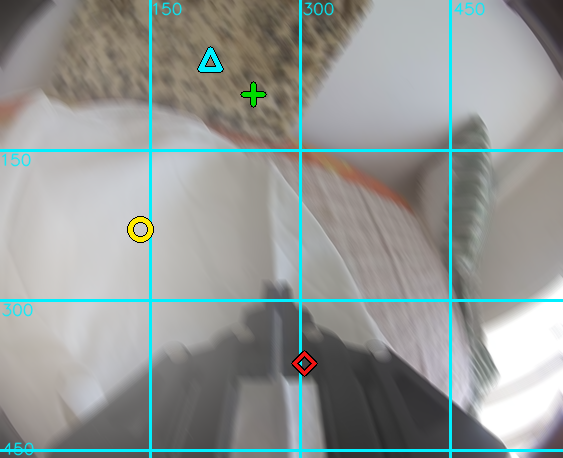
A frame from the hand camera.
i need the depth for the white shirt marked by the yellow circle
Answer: About 118 mm
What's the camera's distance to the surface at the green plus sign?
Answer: About 221 mm
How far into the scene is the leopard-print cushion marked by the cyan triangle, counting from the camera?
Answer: About 179 mm
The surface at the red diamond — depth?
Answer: About 67 mm
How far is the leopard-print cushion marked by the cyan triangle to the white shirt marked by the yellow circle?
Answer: About 205 mm
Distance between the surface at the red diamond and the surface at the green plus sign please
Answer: About 266 mm
